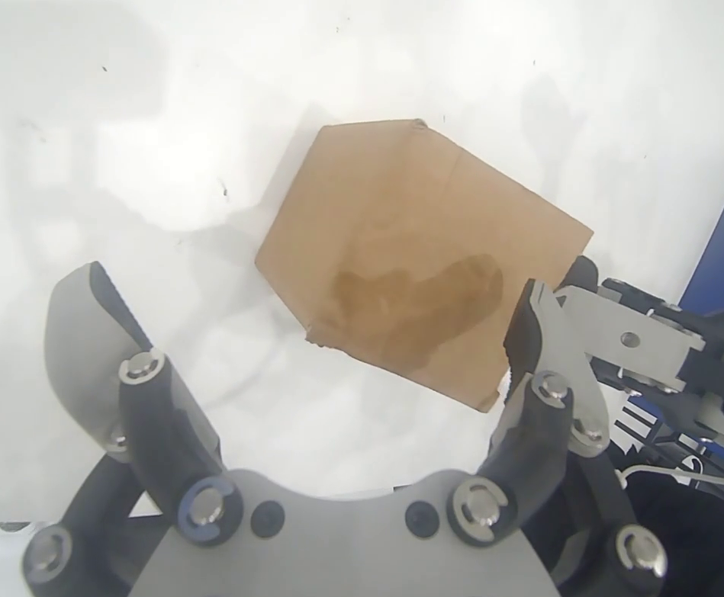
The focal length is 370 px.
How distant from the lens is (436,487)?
0.212ft

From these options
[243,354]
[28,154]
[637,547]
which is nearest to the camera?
[637,547]

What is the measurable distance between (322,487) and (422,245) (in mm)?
230

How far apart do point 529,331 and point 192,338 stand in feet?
0.52

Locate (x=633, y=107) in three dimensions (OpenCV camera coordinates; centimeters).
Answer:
(22.1, -15.4, 27.9)

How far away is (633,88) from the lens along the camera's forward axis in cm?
26.9

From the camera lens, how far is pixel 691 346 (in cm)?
12.2

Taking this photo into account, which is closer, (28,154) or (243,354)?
(28,154)

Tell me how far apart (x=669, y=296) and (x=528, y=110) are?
0.36 metres

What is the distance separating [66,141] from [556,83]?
280mm

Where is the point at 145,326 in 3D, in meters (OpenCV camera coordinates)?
(-0.104, 0.014, 0.172)

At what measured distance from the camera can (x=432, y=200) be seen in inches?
4.29

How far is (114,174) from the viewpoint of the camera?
0.14m

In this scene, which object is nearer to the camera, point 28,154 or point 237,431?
point 28,154

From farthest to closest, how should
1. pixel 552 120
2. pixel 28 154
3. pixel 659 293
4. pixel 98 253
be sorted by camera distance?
pixel 659 293 > pixel 552 120 > pixel 98 253 > pixel 28 154

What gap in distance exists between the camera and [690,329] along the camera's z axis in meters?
0.13

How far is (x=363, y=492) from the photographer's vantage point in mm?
303

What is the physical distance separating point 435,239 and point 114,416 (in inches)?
3.72

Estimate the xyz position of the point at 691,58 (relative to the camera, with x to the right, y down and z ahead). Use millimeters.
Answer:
(295, -212, 292)

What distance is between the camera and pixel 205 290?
7.05 inches

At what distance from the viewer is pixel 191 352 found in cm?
18.8

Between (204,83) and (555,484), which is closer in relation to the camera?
(555,484)

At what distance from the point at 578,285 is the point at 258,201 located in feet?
0.52
